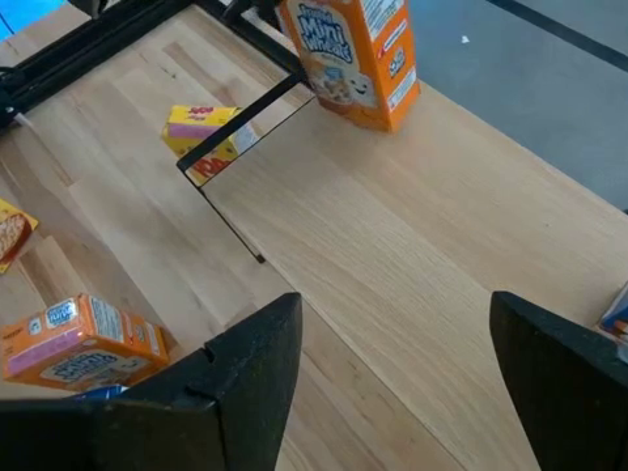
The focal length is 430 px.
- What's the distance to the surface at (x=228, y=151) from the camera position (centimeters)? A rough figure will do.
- around 42 cm
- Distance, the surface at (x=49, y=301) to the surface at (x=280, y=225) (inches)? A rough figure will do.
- around 13 in
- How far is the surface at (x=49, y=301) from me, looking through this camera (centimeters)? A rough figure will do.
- around 51 cm
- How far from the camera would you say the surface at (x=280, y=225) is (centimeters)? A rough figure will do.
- around 32 cm
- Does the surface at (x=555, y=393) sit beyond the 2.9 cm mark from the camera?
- yep
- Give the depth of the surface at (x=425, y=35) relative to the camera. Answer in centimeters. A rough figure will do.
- around 180 cm
